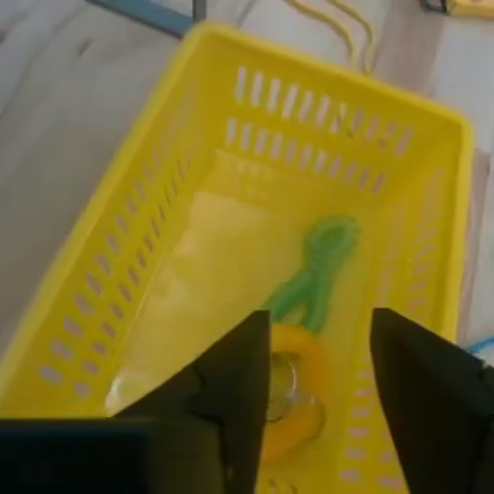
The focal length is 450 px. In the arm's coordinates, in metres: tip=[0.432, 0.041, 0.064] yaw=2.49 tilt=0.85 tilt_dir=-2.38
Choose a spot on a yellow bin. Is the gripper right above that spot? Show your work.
Yellow bin: at (159, 235)
Spot straight below the gripper: (283, 384)
Gap right in the picture ≈ -0.051 m
Gap up in the picture ≈ 0.054 m
Picture right, in the arm's axes = (cos(yaw), sin(yaw)) = (cos(2.49), sin(2.49)) = (-0.795, 0.606)
Picture up, in the arm's axes = (-sin(yaw), cos(yaw)) = (-0.606, -0.795)
Move = gap right × picture right + gap up × picture up = -0.051 × (-0.795, 0.606) + 0.054 × (-0.606, -0.795) = (0.008, -0.074) m
Goal = tip + move = (0.432, 0.041) + (0.008, -0.074) = (0.440, -0.033) m
Distance to move = √(0.008² + (-0.074)²) = 0.074 m
Lined up (within 0.02 m)? 0.074 ≥ 0.02, so no
